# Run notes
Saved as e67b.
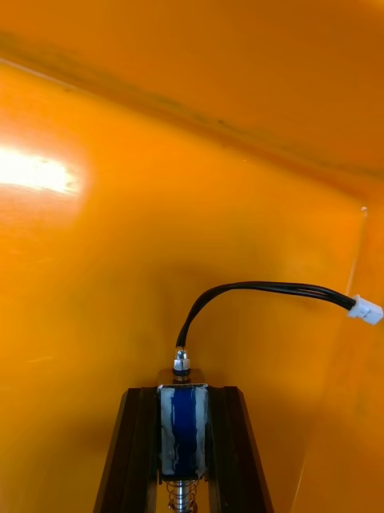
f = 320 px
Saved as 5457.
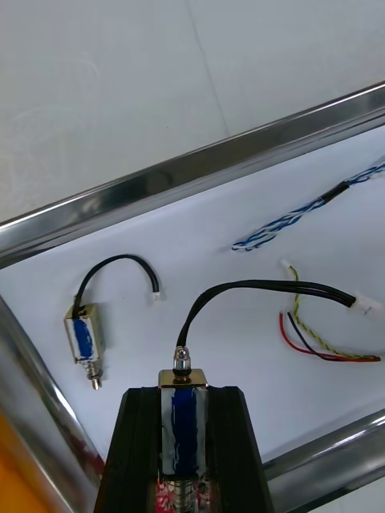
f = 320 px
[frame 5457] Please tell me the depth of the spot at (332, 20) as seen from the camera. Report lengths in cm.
Its depth is about 16.5 centimeters.

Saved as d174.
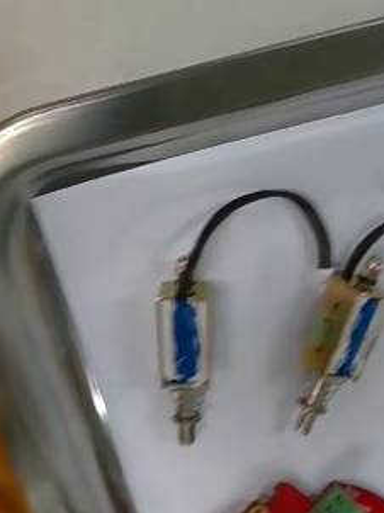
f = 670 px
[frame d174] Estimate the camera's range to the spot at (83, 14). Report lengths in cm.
The spot at (83, 14) sits about 18.2 centimeters away.

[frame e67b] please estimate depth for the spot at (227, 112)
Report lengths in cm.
About 9.7 centimeters.

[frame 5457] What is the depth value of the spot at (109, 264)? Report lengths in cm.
It's 17.5 centimeters away.

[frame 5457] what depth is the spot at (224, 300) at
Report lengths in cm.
Depth: 19.5 centimeters.

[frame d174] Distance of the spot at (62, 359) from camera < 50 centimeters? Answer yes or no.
Yes

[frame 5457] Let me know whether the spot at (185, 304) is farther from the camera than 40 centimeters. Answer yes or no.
No

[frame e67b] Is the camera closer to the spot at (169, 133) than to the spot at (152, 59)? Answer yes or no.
No

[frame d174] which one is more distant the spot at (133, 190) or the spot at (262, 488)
The more distant is the spot at (262, 488).

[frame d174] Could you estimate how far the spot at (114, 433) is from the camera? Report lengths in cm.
The depth is 21.2 centimeters.

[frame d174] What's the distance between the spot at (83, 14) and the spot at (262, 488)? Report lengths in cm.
Estimated: 15.9 centimeters.

